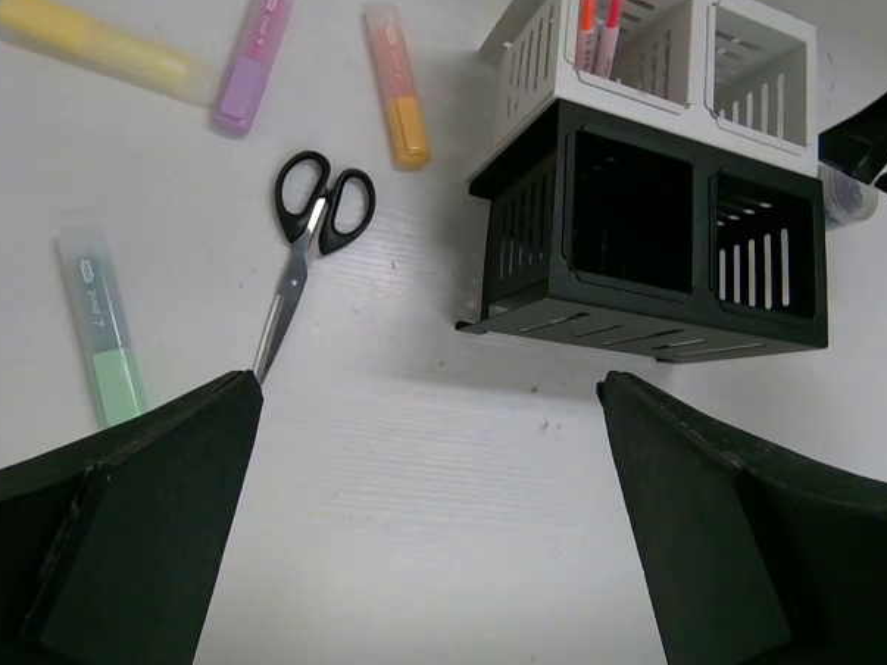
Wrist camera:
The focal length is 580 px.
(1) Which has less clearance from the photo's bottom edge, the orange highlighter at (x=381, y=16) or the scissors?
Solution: the scissors
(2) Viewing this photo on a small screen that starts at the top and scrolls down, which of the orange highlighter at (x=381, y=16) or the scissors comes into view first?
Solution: the orange highlighter
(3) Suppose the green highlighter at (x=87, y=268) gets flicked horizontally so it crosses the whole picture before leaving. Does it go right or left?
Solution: right
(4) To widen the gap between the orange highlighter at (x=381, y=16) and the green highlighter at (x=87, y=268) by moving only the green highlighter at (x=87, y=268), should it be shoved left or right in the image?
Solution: left
